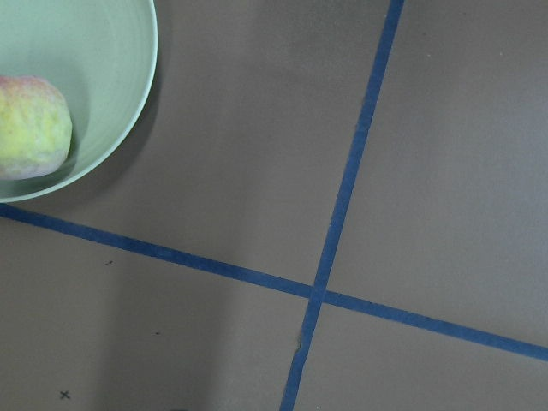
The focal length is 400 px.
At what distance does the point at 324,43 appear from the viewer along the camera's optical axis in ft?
0.999

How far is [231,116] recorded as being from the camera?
11.96 inches

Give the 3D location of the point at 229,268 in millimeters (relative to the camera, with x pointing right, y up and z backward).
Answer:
(-35, -49, -304)

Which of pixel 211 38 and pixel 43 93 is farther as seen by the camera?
pixel 211 38

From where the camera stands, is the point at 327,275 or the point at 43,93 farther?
the point at 327,275

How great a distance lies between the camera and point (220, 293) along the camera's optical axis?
30.4 centimetres

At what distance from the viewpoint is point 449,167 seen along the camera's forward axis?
306mm

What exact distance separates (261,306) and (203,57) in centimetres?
19.6

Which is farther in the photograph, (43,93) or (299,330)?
(299,330)

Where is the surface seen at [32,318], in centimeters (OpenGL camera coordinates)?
(-18.6, -8.7, -30.2)

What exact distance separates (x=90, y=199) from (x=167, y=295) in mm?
95

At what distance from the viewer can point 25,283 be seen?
302 millimetres

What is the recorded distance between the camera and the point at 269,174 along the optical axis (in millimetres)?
305

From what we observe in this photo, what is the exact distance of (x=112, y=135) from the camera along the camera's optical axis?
27.7 cm

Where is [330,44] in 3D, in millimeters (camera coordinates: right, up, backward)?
(43, 123, -305)

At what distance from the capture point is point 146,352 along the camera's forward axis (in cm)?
30.3

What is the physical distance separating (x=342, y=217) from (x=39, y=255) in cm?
23.4

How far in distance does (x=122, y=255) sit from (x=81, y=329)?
0.211ft

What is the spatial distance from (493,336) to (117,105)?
1.091 ft

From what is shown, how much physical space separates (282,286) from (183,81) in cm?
17.4

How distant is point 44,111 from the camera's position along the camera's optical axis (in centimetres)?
24.7
